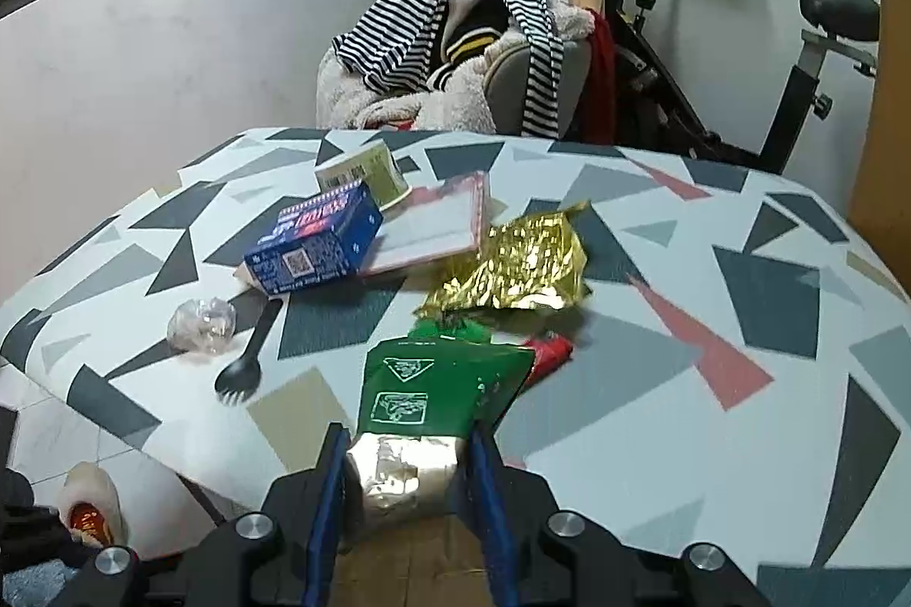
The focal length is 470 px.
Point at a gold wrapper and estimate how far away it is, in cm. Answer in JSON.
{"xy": [516, 268], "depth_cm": 30.5}
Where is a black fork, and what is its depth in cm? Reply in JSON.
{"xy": [251, 352], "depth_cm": 30.4}
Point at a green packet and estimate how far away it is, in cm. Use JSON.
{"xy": [431, 383], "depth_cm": 11.8}
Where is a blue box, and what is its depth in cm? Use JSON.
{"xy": [316, 237], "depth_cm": 31.5}
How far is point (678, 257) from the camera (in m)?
0.345
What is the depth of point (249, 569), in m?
0.068
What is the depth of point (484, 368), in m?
0.122
